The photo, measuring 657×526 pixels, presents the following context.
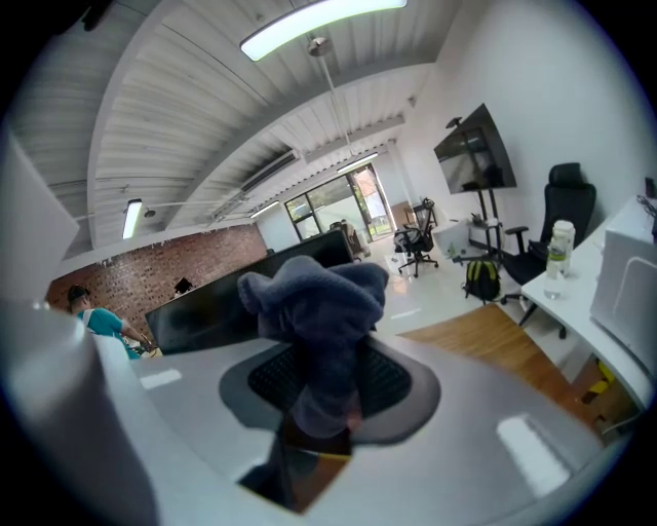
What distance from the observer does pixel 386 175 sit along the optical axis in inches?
167.25

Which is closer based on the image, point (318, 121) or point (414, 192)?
point (318, 121)

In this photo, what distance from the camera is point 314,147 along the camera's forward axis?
115.96 inches

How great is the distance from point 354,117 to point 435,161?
1711 mm

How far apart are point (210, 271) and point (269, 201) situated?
118.73 inches

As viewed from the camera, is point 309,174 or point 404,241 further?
point 309,174

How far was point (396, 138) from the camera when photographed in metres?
3.360

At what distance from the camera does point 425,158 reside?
8.394ft

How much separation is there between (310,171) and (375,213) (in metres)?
2.483

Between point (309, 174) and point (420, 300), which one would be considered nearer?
point (420, 300)

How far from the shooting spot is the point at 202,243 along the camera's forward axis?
11.046ft

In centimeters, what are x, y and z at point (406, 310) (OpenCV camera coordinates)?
(82.5, 58.0, 154.6)

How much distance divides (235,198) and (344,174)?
3.412 metres

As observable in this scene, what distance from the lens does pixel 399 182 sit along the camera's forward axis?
4093 millimetres

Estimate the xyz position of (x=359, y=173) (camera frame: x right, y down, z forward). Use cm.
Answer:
(97.2, -280.2, 471.6)

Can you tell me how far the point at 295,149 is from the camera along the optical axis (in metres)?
2.544

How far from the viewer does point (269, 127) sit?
1.585m
